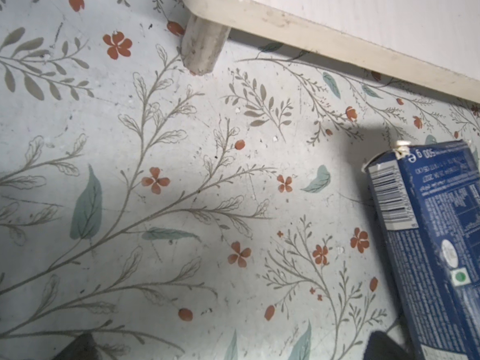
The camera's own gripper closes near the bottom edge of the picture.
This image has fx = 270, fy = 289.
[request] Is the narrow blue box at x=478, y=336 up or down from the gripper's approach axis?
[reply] down
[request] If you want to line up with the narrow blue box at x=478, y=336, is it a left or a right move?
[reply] right
